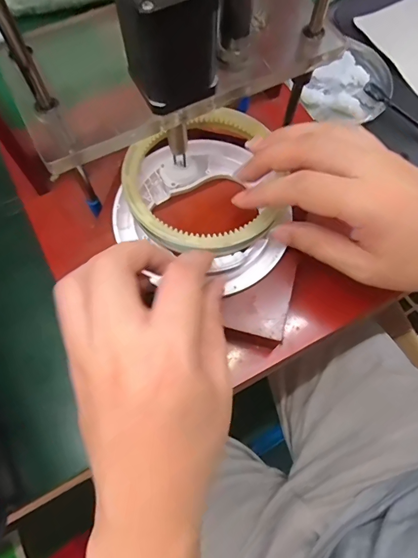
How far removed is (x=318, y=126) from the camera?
246mm

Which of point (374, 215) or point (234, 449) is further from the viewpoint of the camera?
point (234, 449)

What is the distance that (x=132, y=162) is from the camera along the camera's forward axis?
0.949ft

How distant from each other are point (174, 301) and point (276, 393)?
0.438m

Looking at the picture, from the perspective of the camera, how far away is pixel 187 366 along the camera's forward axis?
7.19 inches

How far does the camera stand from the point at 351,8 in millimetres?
503

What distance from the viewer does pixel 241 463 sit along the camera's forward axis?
0.520m

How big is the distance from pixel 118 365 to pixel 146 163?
188 millimetres

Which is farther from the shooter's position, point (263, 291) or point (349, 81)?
point (349, 81)

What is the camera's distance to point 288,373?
21.72 inches

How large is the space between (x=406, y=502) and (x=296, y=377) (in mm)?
195

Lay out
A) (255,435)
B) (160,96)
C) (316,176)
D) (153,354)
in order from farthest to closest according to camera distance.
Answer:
(255,435) → (316,176) → (160,96) → (153,354)

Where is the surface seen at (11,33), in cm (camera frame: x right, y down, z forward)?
(-9.0, -11.2, 17.5)

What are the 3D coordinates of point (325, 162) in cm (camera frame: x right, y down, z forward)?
(7.2, -7.2, 23.7)

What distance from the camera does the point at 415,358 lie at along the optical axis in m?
0.765

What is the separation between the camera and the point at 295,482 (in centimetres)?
45.3

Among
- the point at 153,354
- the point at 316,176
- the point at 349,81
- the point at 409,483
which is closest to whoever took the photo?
the point at 153,354

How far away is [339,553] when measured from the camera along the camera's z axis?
363 mm

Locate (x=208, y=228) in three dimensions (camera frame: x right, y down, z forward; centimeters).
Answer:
(0.0, -3.6, 27.2)

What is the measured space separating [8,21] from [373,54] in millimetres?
427

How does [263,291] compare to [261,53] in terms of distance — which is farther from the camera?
[263,291]

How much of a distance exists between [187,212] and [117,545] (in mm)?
209

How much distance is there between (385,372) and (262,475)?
0.690 ft
